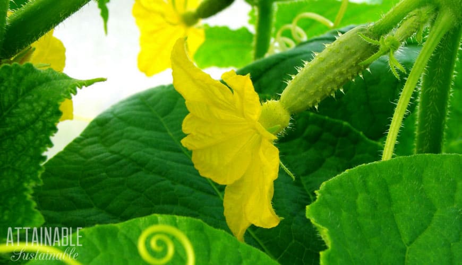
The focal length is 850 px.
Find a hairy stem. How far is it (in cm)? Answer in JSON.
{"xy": [415, 77], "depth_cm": 17.4}
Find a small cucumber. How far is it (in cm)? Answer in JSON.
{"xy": [328, 70], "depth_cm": 17.3}
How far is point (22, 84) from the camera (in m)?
0.15
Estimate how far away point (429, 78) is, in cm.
19.4
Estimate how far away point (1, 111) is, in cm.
15.3
